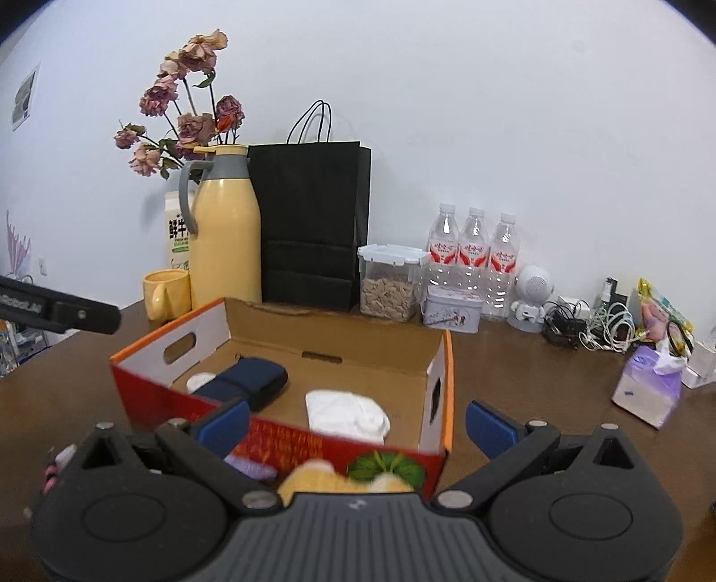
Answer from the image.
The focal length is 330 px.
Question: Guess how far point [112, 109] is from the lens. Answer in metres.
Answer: 0.723 metres

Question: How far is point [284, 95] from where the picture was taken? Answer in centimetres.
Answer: 63.0 centimetres

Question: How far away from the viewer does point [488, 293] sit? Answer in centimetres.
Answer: 64.4 centimetres

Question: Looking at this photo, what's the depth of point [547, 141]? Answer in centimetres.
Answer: 54.3 centimetres

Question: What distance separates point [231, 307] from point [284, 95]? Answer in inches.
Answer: 21.0 inches

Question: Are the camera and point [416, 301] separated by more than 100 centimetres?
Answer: No

